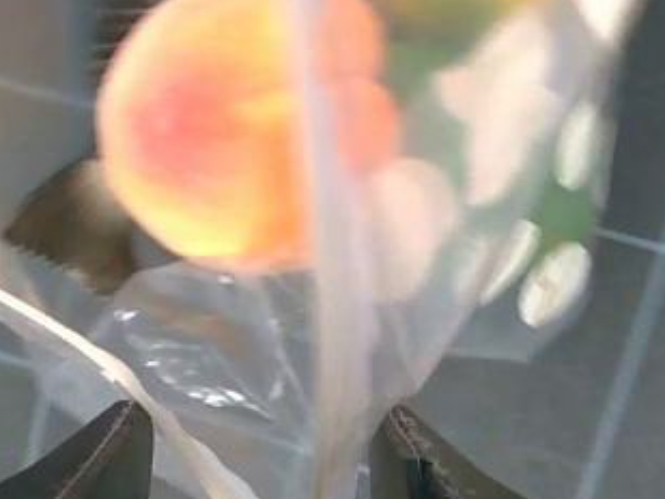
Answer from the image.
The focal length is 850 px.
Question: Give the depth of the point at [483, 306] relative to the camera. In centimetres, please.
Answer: 31.1 centimetres

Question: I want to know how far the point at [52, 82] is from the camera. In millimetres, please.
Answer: 331 millimetres

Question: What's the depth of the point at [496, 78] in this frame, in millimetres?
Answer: 263 millimetres

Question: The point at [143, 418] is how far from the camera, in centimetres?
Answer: 13.3 centimetres

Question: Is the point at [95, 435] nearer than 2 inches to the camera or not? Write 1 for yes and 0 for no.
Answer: 0

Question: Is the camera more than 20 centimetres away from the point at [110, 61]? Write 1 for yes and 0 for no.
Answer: 1

